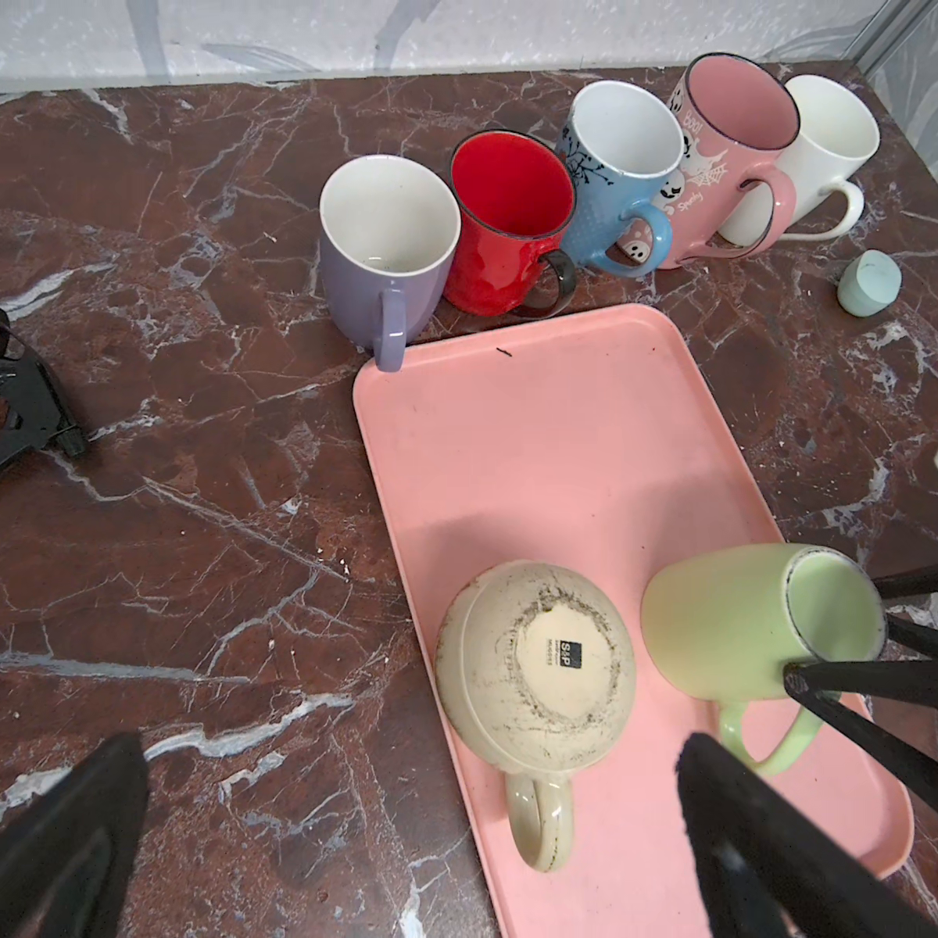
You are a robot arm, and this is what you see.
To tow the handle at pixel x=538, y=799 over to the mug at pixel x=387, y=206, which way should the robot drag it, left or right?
Left.

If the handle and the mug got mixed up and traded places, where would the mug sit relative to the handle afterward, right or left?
Right.

